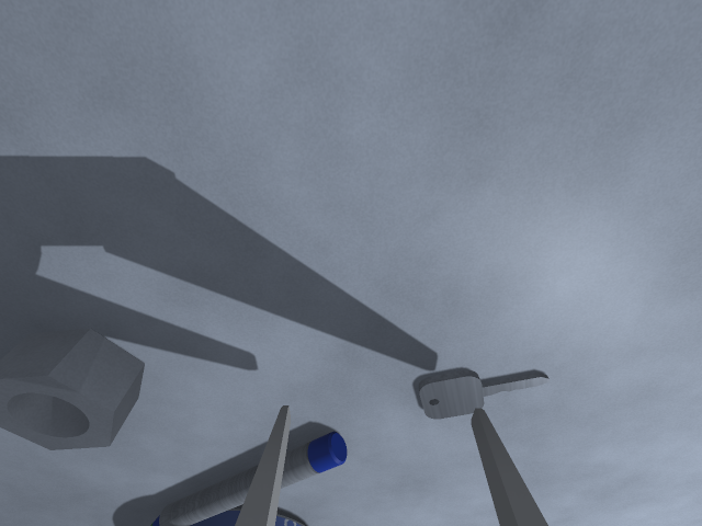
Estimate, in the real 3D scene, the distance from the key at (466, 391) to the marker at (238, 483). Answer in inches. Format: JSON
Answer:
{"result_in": 4.5}
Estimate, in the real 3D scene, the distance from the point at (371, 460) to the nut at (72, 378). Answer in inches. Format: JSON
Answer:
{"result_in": 5.1}
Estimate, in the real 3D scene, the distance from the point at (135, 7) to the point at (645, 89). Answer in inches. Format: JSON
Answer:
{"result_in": 4.5}
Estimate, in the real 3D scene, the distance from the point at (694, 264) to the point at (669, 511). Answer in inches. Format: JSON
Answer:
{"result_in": 7.4}
